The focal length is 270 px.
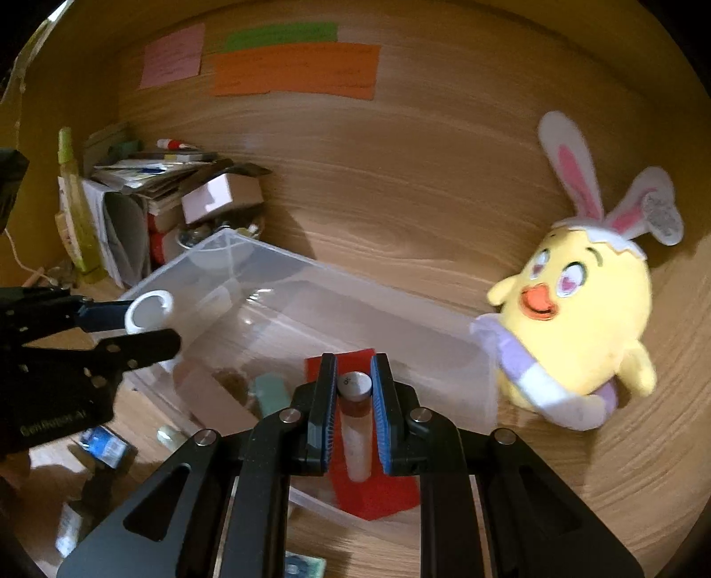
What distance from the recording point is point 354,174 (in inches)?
10.88

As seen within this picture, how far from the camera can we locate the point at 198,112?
0.872 feet

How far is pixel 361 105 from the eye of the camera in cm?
23.0

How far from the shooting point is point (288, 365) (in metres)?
0.227

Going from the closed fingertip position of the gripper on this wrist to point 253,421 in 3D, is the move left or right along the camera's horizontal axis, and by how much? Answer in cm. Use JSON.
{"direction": "left", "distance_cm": 6.6}

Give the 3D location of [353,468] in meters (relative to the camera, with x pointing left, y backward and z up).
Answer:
(-0.001, -0.136, -0.100)

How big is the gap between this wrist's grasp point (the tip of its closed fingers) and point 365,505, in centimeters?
9.6

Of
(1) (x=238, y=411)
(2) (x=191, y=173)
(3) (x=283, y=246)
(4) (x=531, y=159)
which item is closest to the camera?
(1) (x=238, y=411)

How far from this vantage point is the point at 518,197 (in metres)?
0.234

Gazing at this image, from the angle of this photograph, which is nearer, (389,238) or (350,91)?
(350,91)

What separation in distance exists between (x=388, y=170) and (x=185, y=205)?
23.1cm

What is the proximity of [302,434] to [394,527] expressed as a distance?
13.4 centimetres

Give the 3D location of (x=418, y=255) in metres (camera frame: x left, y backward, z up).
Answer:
(-0.078, -0.309, 0.045)

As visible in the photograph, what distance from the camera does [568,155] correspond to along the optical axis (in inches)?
6.59

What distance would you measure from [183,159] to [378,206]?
0.244 m

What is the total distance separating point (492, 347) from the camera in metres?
0.186

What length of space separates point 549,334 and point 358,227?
22.8cm

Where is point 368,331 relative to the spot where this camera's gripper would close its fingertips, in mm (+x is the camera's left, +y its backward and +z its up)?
(-15, -112, 4)

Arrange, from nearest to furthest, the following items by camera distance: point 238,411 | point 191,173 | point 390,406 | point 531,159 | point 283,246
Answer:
point 390,406
point 238,411
point 531,159
point 191,173
point 283,246

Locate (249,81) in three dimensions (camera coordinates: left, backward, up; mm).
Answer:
(118, -233, 250)

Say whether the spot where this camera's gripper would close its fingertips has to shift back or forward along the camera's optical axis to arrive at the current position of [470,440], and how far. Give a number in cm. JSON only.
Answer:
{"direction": "back", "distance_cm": 6.1}

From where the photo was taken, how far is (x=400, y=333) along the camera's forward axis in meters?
0.229

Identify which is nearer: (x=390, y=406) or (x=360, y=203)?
(x=390, y=406)

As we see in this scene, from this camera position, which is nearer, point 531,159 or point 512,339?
point 512,339

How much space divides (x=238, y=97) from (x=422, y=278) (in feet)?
1.050

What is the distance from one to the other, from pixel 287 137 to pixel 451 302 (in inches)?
10.99

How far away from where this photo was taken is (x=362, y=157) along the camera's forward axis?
0.862 feet
